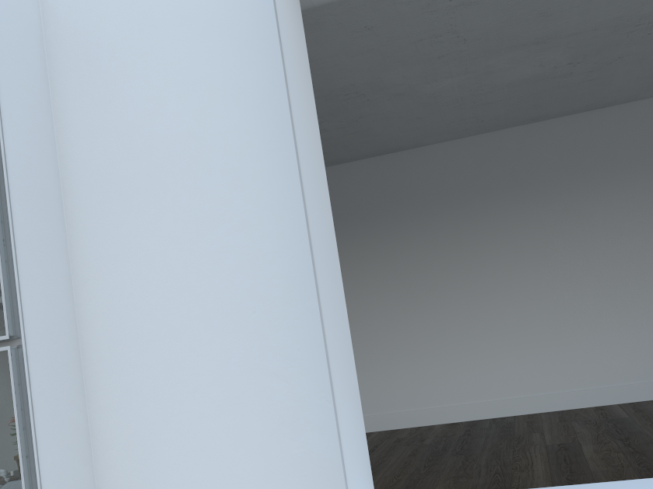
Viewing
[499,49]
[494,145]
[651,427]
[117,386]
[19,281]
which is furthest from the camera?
[494,145]

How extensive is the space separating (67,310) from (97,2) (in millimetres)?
1321

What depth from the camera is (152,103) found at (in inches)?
114

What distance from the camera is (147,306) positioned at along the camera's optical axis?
2832 millimetres

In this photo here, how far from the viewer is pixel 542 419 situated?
7.11m

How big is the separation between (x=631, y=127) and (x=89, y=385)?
6631mm

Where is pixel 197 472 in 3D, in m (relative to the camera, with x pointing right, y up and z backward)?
(-0.51, -0.90, -2.71)

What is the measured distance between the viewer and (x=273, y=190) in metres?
2.72

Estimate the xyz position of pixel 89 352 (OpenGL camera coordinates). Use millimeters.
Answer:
(-990, -452, -2890)

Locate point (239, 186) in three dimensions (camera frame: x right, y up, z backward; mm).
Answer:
(-346, 228, -2762)

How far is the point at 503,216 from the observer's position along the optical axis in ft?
25.7

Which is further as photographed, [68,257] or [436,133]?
[436,133]

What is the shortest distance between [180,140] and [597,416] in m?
5.58

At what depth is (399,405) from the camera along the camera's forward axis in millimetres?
7979

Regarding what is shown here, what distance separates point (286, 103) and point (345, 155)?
17.6ft

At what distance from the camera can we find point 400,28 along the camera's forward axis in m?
4.79

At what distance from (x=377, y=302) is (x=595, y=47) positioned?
12.2 feet

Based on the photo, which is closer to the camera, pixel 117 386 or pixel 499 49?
pixel 117 386

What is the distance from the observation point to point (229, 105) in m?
2.80

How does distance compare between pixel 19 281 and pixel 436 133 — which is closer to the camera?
pixel 19 281

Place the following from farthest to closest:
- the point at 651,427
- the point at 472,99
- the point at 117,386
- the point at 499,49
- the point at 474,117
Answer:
the point at 474,117 → the point at 472,99 → the point at 651,427 → the point at 499,49 → the point at 117,386

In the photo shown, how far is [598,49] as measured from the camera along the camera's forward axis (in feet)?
18.9

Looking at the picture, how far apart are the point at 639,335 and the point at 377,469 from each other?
3406 mm
